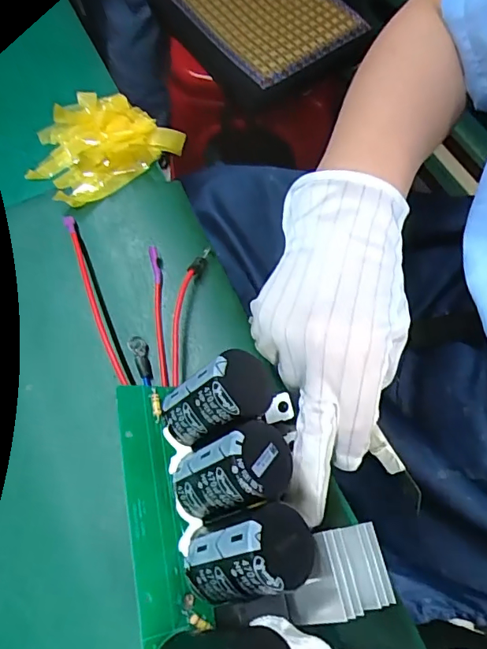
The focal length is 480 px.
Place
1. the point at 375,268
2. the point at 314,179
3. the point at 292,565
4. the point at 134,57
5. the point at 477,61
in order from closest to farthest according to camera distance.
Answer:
1. the point at 292,565
2. the point at 375,268
3. the point at 314,179
4. the point at 477,61
5. the point at 134,57

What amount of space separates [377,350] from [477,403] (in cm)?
16.5

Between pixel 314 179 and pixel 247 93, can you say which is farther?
pixel 247 93

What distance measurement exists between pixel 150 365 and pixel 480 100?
28.8 cm

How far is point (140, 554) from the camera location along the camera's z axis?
21.7 cm

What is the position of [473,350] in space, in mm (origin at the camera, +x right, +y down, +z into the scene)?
(181, 20, 379)

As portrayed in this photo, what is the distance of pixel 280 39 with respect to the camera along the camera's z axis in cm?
73.9

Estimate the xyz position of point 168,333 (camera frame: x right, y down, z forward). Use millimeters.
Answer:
(-52, 6, 333)

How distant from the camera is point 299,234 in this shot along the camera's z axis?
0.907 ft

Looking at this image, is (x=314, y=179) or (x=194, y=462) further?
(x=314, y=179)

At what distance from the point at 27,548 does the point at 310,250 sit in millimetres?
236

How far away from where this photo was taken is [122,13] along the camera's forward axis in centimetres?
83.9

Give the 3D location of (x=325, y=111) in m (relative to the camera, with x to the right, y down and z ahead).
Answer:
(0.140, -0.361, 0.820)

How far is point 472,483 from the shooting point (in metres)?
0.364

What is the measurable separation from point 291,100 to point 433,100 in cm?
49.9

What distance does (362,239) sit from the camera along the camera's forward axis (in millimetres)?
259

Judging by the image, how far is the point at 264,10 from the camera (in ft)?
2.432

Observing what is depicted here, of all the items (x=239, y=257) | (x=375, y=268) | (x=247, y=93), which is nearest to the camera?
(x=375, y=268)

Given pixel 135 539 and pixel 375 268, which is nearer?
pixel 135 539

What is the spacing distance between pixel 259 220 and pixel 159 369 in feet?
0.530

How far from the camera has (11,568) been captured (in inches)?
11.03

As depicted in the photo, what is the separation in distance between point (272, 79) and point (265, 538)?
69.3cm

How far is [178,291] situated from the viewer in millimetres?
339
